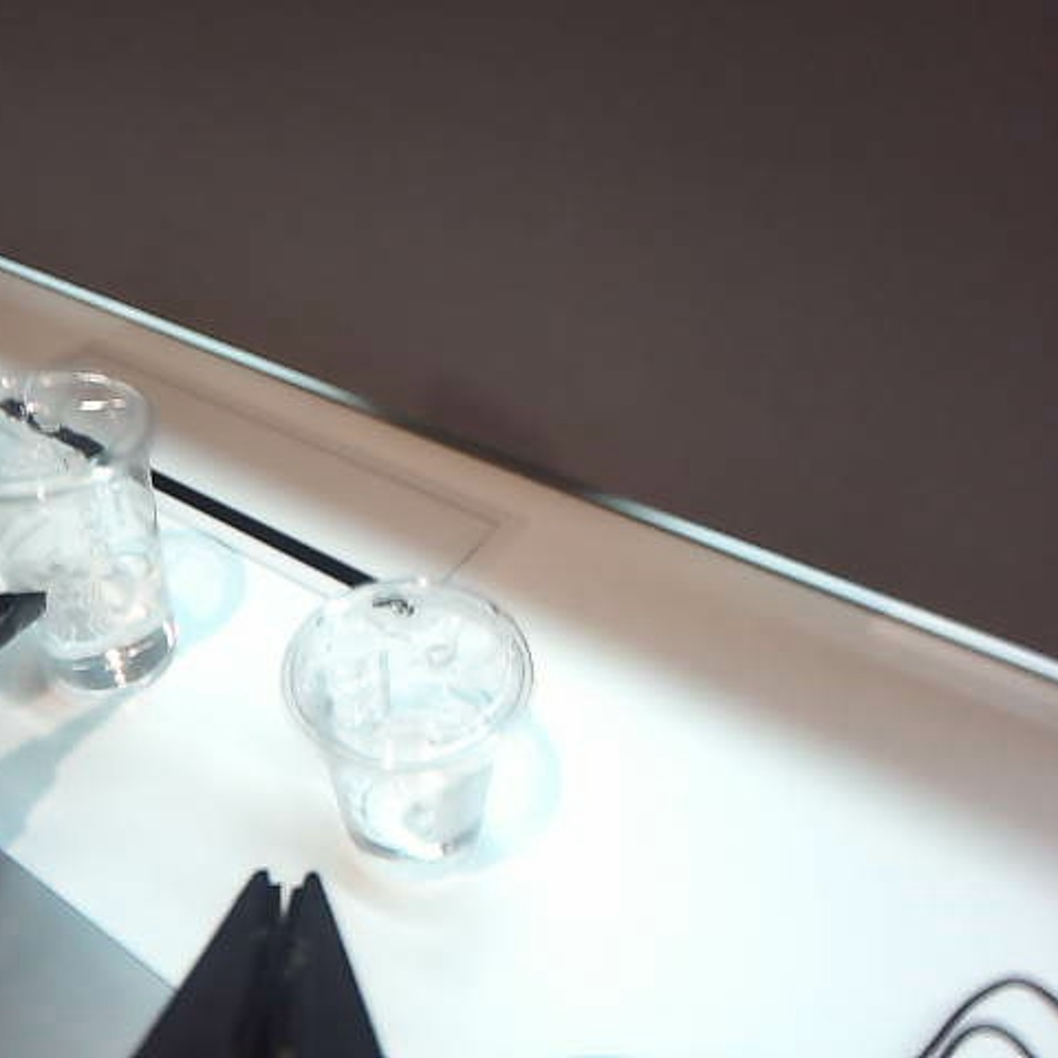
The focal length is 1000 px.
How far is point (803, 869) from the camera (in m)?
0.424
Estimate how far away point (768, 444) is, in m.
0.500
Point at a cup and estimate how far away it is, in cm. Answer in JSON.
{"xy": [408, 673], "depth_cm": 37.7}
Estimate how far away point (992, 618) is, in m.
0.482
